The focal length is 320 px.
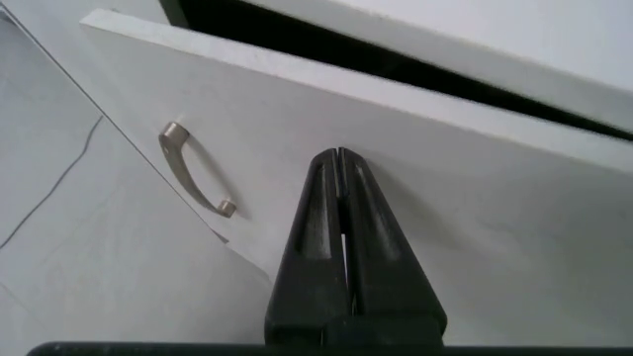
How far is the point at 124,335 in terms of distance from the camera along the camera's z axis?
2.792 feet

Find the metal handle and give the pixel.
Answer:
[179, 168]

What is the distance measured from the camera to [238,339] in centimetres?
80.4

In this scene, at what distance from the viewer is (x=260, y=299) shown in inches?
33.22
